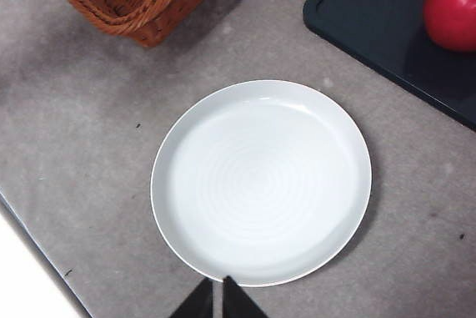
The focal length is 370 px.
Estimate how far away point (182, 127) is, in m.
0.351
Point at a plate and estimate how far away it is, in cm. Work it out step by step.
Location: (262, 174)
Edge pixels: (151, 183), (370, 183)
Size in pixels = 370 - 151 = 219 px
True size ≈ 18.3 cm
Distance from the camera = focal length · true size / size in pixels = 370 · 18.3 / 219 = 30.9 cm
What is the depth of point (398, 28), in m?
0.341
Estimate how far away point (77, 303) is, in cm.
34.1
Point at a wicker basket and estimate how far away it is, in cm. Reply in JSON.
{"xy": [147, 21], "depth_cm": 34.6}
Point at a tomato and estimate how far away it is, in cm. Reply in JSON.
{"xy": [448, 18], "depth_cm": 28.5}
